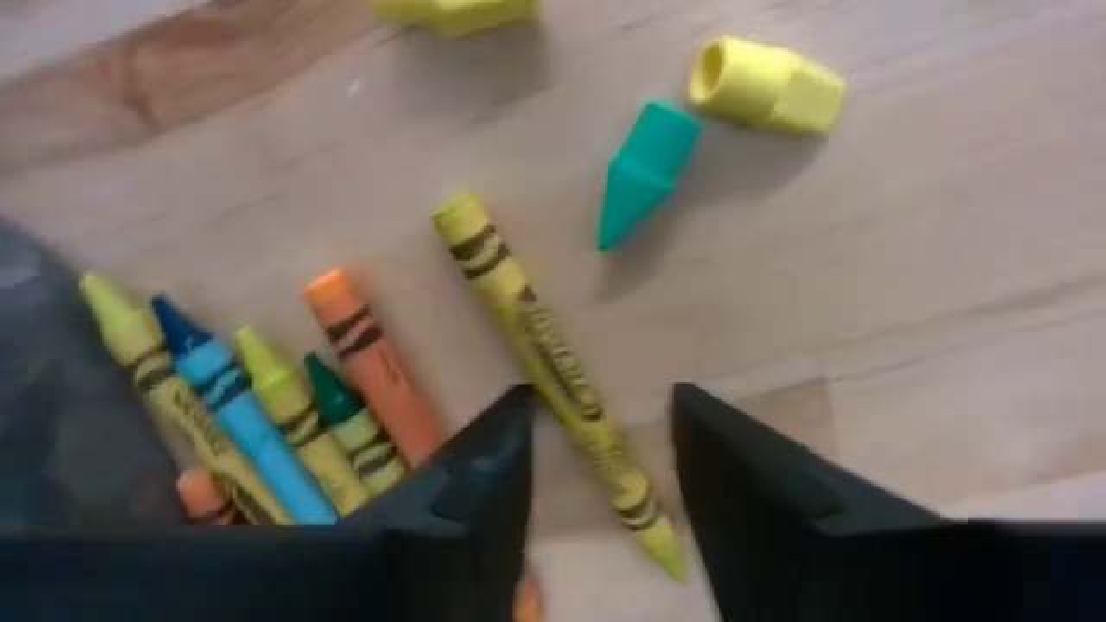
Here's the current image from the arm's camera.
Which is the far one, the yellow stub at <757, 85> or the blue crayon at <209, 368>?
Looks like the blue crayon.
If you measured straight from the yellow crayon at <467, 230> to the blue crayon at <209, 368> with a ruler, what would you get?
Close to 5.6 centimeters.
